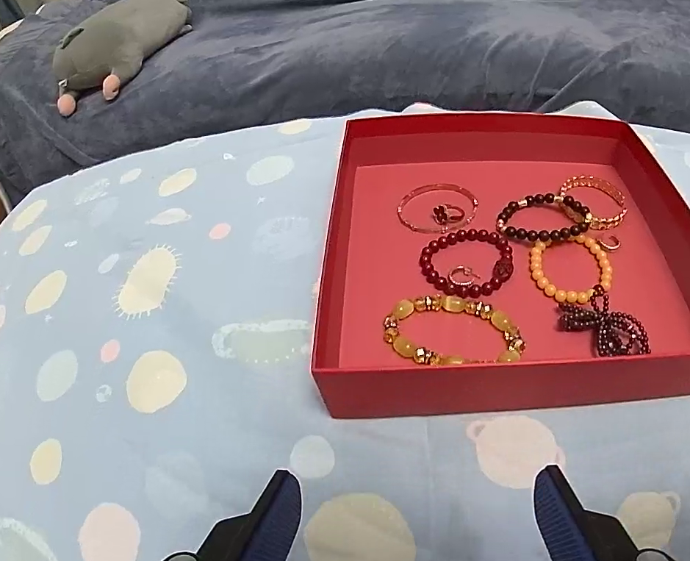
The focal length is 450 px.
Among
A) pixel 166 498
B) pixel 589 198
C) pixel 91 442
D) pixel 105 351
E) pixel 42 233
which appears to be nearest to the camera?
pixel 166 498

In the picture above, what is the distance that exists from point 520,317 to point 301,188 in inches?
8.47

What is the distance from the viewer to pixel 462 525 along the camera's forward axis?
184mm

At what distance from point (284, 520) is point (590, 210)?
0.296 metres

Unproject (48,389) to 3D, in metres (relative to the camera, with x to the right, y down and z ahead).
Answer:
(-0.231, 0.070, 0.286)

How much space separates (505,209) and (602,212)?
8.1 centimetres

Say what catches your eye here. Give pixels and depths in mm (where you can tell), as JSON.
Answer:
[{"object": "red tray", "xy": [532, 385], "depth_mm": 197}, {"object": "blue patterned tablecloth", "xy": [135, 334], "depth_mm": 303}, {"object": "thin gold bangle", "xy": [420, 195]}, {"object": "dark red bead bracelet", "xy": [467, 258]}, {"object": "orange bead bracelet", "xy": [570, 269]}, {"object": "amber bracelet", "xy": [453, 339]}]

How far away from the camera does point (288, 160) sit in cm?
42.0

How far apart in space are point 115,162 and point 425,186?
1.299ft

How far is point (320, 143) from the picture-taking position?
1.414 feet

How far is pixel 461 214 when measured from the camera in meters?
0.325

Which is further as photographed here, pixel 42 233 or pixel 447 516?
pixel 42 233

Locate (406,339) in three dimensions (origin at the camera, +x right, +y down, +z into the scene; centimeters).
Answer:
(3.6, 3.4, 25.8)

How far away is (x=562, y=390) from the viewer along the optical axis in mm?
198

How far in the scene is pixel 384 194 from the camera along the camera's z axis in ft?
1.173

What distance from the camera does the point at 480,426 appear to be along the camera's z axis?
216mm

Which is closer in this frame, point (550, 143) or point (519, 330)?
point (519, 330)

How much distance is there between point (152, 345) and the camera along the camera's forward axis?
0.293 m
